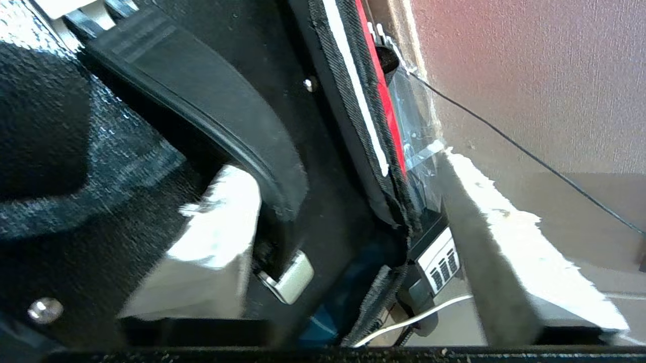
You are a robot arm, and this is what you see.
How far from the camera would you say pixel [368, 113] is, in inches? Approximately 7.2 in.
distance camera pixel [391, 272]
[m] 0.238 m from the camera.
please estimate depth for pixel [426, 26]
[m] Around 0.338 m.
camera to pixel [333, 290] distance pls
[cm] Depth: 22.8 cm.
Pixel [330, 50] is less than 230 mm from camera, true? Yes
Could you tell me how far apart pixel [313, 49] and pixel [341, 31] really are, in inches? The distance is about 0.6 in.
